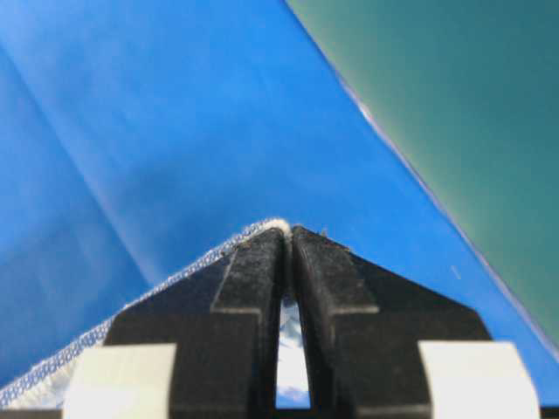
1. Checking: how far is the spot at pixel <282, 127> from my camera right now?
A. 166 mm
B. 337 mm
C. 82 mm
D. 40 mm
B
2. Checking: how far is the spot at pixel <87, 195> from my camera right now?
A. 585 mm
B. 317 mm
B
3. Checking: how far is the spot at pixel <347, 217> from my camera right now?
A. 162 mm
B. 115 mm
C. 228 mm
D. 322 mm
D
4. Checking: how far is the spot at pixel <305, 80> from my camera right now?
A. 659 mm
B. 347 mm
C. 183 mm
B
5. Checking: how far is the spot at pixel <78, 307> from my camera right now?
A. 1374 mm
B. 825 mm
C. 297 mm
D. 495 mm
C
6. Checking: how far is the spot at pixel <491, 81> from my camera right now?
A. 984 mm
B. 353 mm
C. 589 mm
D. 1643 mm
B
